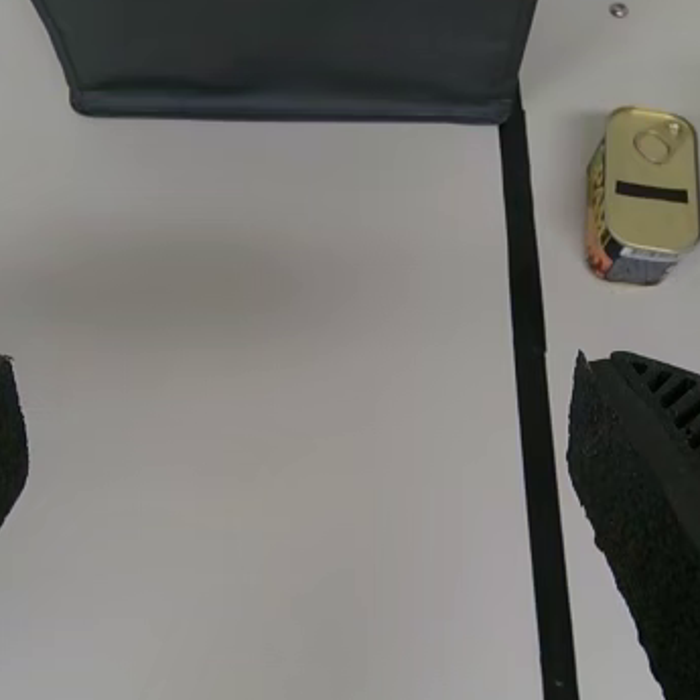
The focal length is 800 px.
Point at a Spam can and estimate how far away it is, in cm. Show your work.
Location: (644, 173)
Opposite edges: (644, 110), (644, 283)
Apparent size = 283 - 110 = 173 px
Physical size ≈ 10.8 cm
Distance from the camera = focal length · physical size / apparent size = 800 · 10.8 / 173 = 49.9 cm
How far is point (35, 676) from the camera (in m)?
0.39
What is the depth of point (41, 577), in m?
0.41
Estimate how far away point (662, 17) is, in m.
0.58
